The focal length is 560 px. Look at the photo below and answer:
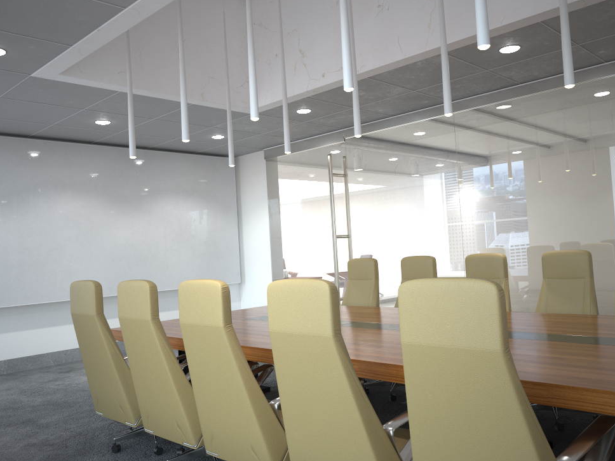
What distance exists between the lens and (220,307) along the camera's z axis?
313 cm

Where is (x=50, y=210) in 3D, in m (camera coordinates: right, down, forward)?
(-3.92, -0.31, 8.55)

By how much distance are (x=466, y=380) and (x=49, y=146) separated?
26.7 ft

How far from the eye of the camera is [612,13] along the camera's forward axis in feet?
16.6

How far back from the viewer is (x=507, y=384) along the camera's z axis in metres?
2.01

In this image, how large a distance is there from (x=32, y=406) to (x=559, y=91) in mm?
7139

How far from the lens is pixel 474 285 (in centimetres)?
207

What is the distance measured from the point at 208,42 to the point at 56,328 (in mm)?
4960

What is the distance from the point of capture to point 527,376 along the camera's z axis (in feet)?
8.68

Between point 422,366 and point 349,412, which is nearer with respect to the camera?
point 422,366

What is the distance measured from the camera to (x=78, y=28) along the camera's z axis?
4.68 metres

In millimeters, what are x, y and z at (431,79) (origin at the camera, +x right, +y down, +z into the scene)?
(1486, -1816, 6777)

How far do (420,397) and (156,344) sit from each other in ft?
6.57

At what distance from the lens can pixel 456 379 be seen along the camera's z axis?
2.15 m

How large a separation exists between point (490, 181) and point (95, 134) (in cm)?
586

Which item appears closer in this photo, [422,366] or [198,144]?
[422,366]

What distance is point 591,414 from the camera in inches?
190

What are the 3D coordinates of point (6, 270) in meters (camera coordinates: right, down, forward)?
(-4.33, 0.58, 8.05)

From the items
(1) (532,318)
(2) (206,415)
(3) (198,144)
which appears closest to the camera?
(2) (206,415)

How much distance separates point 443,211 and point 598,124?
7.48ft

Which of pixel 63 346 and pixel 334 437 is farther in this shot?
pixel 63 346

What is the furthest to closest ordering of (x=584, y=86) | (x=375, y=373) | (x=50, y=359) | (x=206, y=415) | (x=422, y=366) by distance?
(x=50, y=359) → (x=584, y=86) → (x=206, y=415) → (x=375, y=373) → (x=422, y=366)

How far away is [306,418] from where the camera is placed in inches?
112
